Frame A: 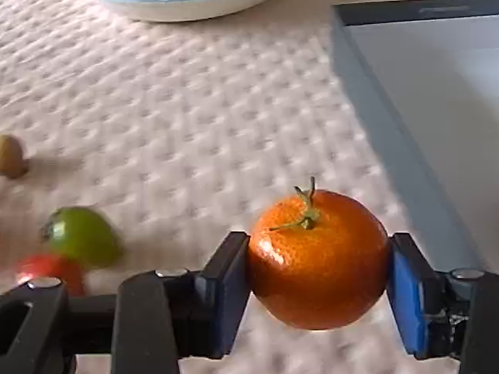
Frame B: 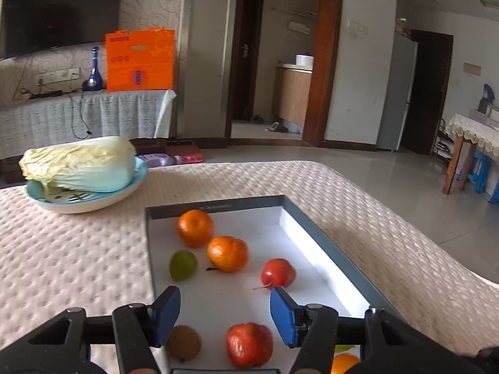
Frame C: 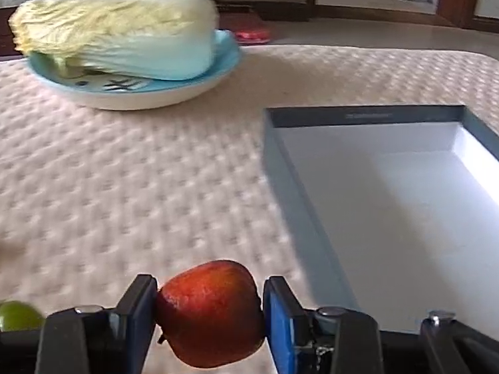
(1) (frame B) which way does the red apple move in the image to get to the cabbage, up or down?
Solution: Up.
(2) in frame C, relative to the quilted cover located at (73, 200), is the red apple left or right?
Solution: Right.
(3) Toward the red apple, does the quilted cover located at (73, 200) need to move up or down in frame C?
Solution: Down.
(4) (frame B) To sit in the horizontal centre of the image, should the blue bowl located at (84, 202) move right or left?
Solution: Right.
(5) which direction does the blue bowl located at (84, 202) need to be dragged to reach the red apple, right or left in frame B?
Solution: Right.
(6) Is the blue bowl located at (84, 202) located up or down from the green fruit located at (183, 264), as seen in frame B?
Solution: Up.
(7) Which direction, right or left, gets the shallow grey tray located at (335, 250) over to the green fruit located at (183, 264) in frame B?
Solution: Left.
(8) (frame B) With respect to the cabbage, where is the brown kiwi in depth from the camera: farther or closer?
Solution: Closer.
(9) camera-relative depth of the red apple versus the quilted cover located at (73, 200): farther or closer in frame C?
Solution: Closer.
